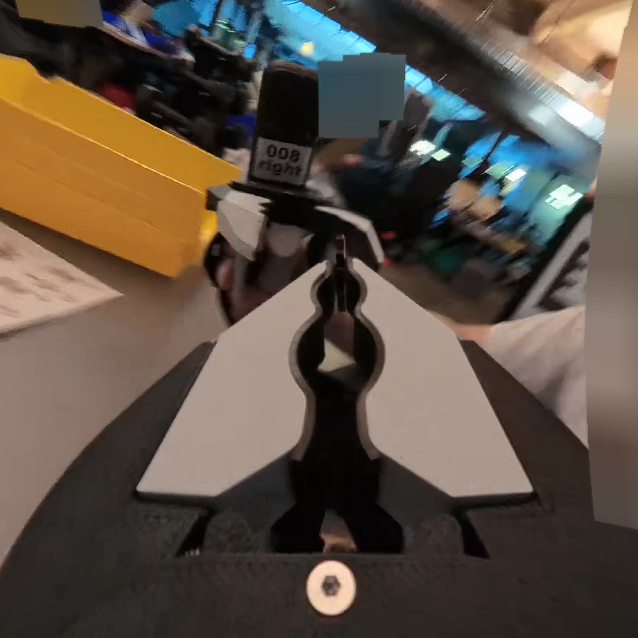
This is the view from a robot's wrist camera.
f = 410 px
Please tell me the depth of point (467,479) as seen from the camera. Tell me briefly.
Point (467,479) lies at roughly 2.6 inches from the camera.
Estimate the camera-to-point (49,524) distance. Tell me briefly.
From the lens, point (49,524) is about 2.6 inches away.
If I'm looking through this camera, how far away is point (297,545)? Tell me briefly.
In this image, the depth of point (297,545) is roughly 9.6 inches.
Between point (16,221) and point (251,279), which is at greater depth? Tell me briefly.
Of the pair point (16,221) and point (251,279), the one farther out is point (16,221).
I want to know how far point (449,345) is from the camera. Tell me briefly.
From the viewpoint of this photo, point (449,345) is 3.7 inches away.
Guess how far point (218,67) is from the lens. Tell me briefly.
The camera sees point (218,67) at a depth of 38.9 inches.
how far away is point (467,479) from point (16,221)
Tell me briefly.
A straight line from point (16,221) to point (467,479) would be 18.6 inches long.
